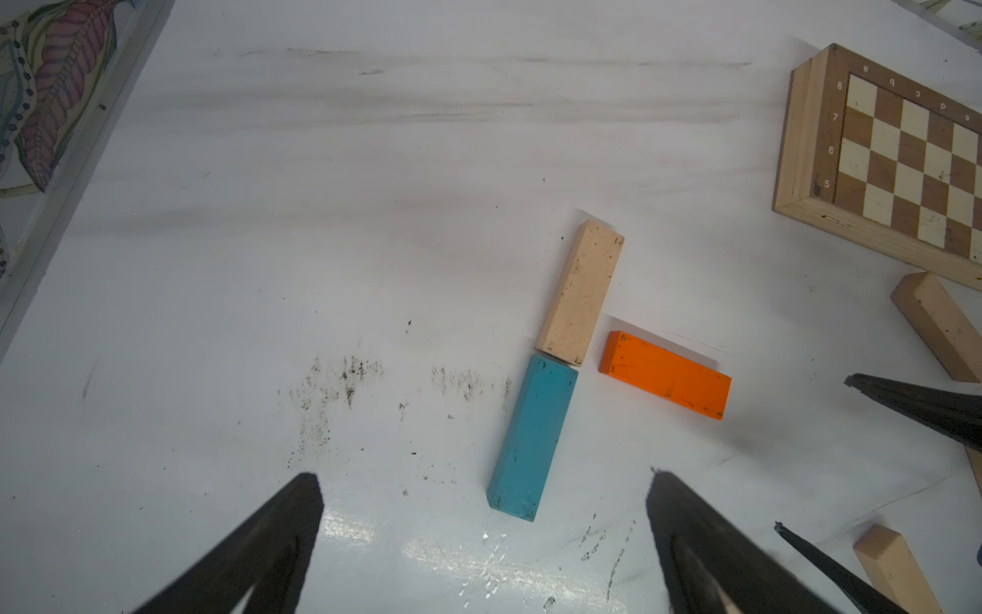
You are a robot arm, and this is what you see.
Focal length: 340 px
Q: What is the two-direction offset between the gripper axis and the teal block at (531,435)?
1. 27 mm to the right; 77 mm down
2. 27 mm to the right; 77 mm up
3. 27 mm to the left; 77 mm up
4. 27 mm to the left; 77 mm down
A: 1
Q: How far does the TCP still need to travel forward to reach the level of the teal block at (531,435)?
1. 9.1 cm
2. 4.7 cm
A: 1
